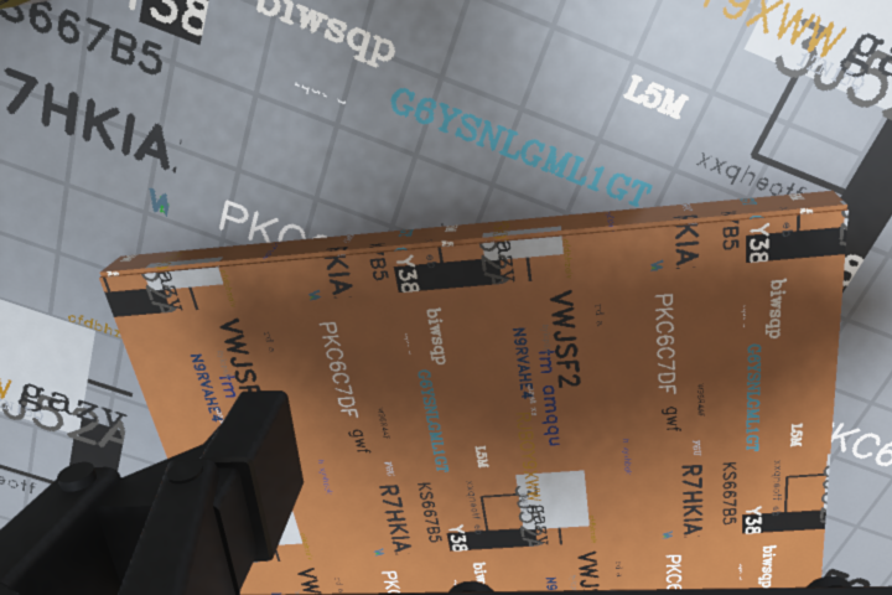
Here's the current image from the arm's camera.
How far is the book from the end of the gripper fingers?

That's about 2.5 inches.

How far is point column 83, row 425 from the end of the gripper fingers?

That's about 6.3 inches.

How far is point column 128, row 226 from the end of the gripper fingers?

That's about 5.1 inches.

